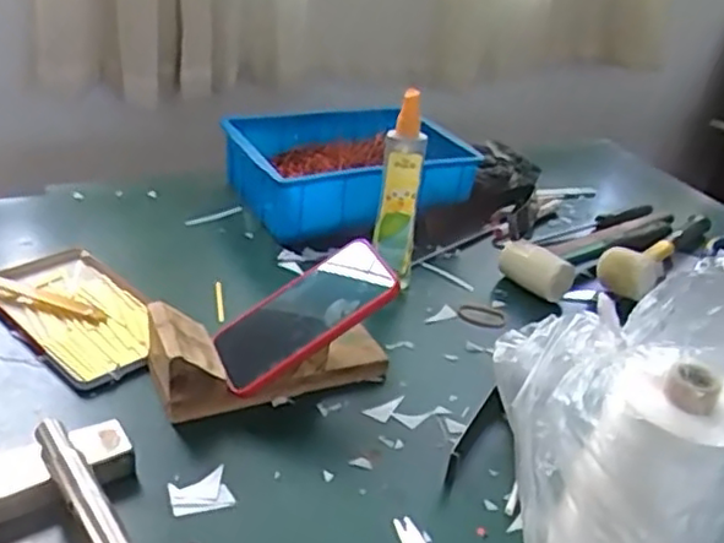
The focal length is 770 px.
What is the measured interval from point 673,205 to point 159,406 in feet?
2.600

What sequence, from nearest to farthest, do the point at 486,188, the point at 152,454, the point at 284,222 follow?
the point at 152,454 → the point at 284,222 → the point at 486,188

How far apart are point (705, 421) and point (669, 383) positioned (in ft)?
0.095

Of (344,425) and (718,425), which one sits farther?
(344,425)

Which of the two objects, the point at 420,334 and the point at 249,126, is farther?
the point at 249,126

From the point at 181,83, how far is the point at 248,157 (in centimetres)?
35.7

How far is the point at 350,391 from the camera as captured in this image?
685mm

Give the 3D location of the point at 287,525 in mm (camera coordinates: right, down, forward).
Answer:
(-54, 184, 559)

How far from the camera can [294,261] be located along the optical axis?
853 mm

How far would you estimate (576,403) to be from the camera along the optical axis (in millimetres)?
493

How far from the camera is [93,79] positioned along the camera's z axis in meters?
1.140

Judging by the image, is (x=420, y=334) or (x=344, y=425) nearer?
(x=344, y=425)

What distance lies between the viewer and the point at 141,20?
3.639 feet

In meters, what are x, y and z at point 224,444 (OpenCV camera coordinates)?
(-0.110, 0.138, 0.615)

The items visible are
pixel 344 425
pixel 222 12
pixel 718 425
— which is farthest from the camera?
pixel 222 12

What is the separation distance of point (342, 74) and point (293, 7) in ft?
0.456

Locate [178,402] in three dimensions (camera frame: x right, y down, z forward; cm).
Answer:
(-14.7, 10.5, 61.5)

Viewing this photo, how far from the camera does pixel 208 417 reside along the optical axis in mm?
632

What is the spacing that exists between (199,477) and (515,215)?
0.559m

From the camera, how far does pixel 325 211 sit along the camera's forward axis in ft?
2.837

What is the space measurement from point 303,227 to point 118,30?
1.568ft

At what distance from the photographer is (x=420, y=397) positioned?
68.7 cm

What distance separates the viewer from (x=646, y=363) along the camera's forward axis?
48.4 cm
